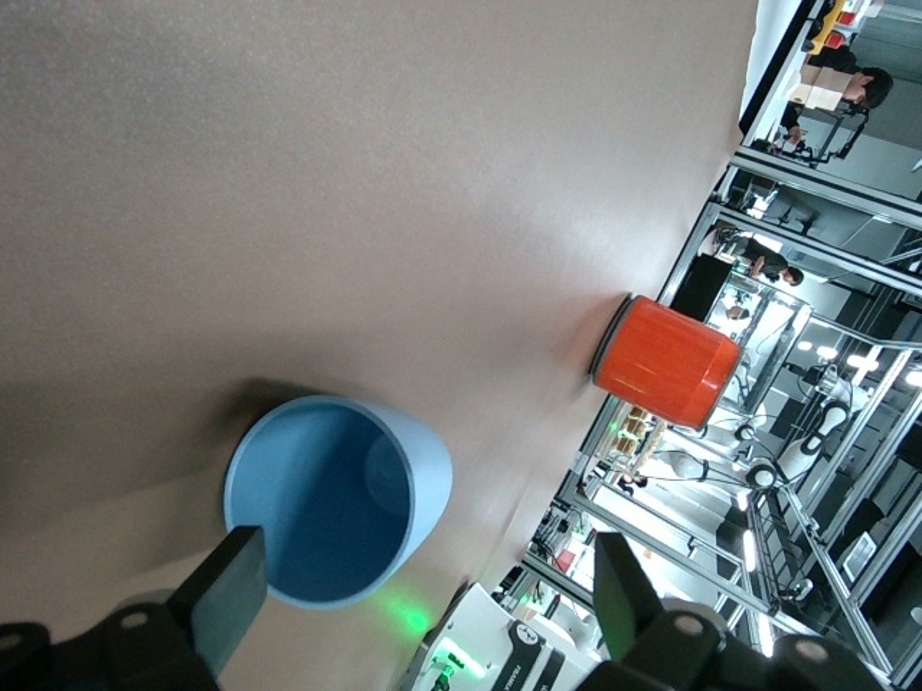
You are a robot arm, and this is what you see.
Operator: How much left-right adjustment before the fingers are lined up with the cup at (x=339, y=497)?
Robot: 5.5 centimetres left
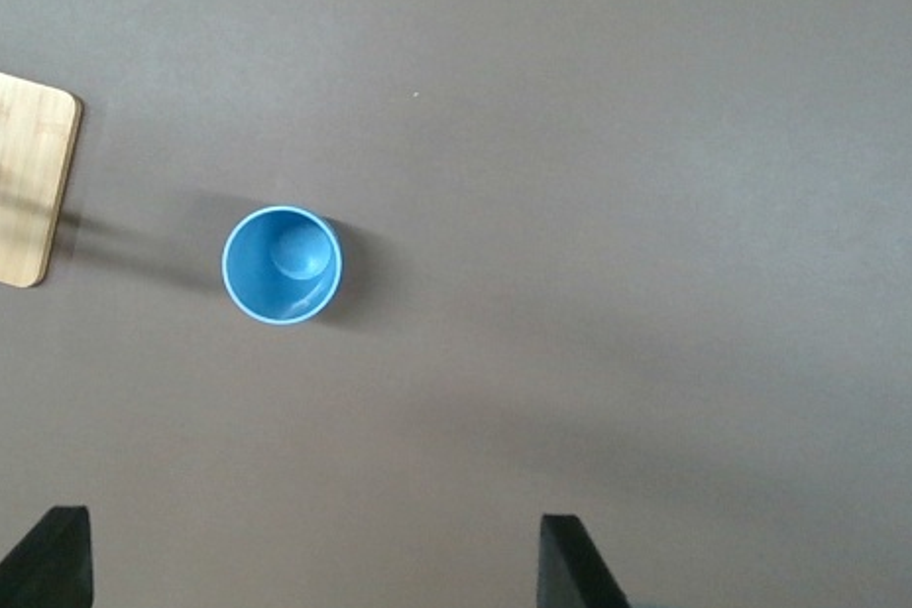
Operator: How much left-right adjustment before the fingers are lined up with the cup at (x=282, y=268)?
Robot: 5.5 centimetres left
